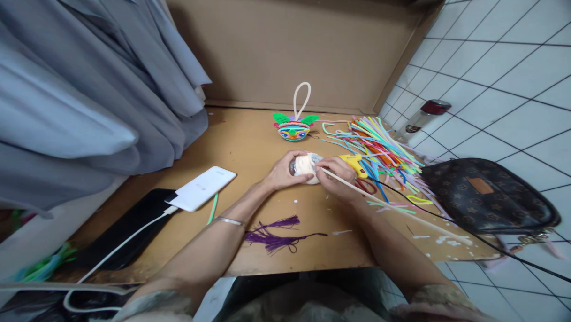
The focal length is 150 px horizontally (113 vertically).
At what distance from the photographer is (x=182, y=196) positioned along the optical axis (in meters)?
0.348

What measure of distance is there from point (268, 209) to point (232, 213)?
8.3 cm

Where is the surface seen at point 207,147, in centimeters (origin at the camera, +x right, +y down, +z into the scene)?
(-24.1, -5.7, 50.1)

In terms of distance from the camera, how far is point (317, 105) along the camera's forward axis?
29.63 inches

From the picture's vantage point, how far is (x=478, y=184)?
282 mm

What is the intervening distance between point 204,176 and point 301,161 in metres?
0.240

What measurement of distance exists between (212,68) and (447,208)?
1.030m

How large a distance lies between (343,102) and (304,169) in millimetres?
655

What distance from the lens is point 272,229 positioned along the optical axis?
12.31 inches

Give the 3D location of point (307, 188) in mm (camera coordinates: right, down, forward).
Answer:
(60, 95, 383)

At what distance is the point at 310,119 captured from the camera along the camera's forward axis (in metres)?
0.458

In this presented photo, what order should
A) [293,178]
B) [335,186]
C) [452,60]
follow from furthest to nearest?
[452,60]
[293,178]
[335,186]

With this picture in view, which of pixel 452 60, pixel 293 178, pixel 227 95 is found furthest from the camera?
pixel 227 95

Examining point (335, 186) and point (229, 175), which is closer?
point (335, 186)

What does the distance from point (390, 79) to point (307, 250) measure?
35.49 inches

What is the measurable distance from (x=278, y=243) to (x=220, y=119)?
602mm

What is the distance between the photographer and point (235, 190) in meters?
0.391

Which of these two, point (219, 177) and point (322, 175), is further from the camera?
point (219, 177)

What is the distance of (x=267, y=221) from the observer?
326 mm

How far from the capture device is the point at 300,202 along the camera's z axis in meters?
0.353

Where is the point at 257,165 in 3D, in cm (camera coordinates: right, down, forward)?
(-8.1, 1.6, 45.1)

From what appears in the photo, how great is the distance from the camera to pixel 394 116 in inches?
24.40
